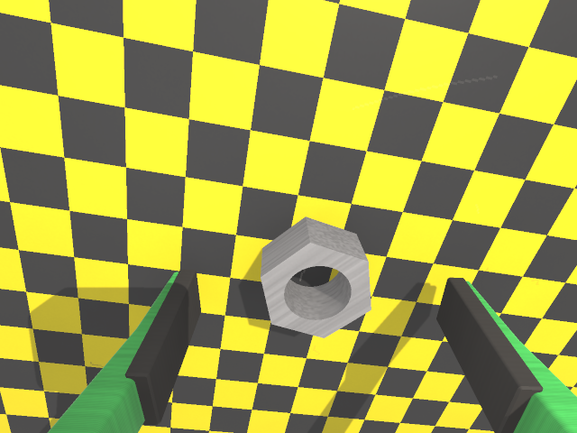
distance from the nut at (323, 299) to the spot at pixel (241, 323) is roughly 3.5 centimetres
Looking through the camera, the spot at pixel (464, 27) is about 8.9 centimetres away.
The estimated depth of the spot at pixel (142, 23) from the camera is 8.6 centimetres.
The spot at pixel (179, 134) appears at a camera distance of 9.9 centimetres.
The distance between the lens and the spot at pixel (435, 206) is 11.2 centimetres.
